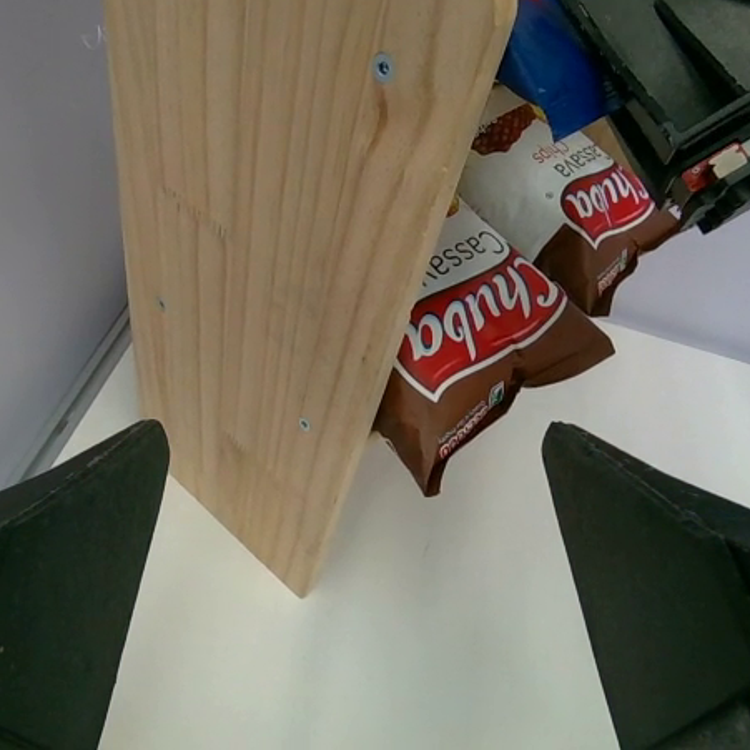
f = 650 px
For alignment with the blue bag at [549, 69], what lateral step should the arm take, in centimetres? Number only. Positive means right.
+6.4
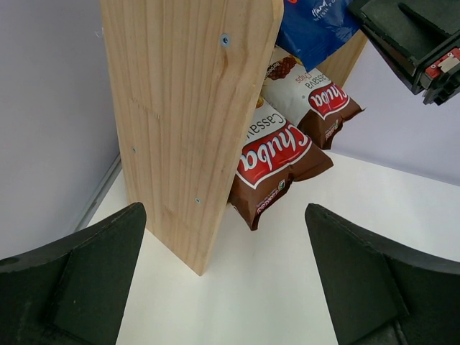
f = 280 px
For alignment with the blue bag at [317, 26], what lateral step should the arm take, in centimetres? Number only. Use signs: + is right.
+6.8
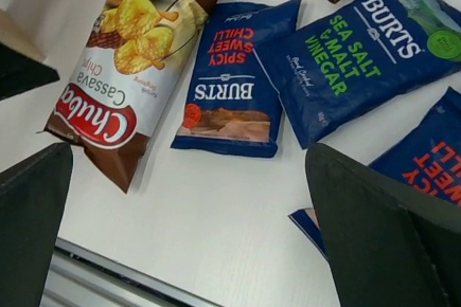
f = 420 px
For alignment with the blue bag at [397, 38], what lateral step should the arm take, in centimetres? Number only. Use signs: + is right.
+20.4
